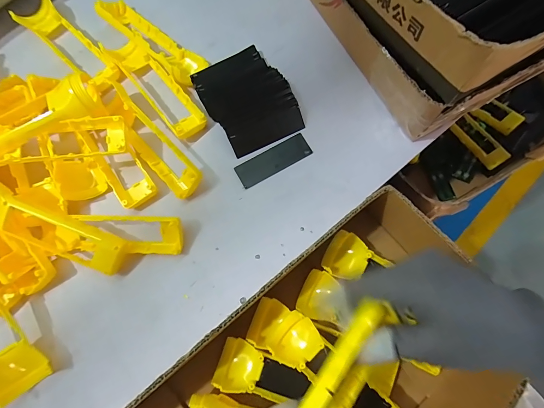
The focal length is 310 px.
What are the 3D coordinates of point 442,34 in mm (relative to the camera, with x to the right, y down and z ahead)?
(140, -140, 255)

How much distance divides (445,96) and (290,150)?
16.8cm

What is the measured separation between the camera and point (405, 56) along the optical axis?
0.310 m

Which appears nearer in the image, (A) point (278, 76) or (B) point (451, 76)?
(B) point (451, 76)

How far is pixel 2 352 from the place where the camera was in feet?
1.048

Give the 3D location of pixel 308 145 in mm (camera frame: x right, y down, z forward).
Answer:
(44, -70, 375)

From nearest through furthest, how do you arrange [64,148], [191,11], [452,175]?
[64,148] < [191,11] < [452,175]

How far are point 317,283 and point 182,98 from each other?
279 millimetres

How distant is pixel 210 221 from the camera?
1.178ft

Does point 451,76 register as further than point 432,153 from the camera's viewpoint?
No

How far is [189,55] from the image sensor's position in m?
0.398

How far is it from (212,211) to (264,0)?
0.964ft

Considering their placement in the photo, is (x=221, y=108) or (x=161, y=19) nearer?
(x=221, y=108)

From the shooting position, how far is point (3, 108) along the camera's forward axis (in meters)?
0.367

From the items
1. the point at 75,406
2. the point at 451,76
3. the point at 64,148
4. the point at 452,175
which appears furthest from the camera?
the point at 452,175

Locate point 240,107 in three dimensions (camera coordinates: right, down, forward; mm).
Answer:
(-38, -118, 378)

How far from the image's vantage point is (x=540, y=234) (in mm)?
1286

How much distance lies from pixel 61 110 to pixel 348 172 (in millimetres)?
323

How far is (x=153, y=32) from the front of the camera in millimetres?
413

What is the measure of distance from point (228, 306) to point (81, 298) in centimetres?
16.4

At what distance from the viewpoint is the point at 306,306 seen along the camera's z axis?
0.345 m

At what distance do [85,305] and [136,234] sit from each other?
92mm

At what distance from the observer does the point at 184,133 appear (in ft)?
1.214
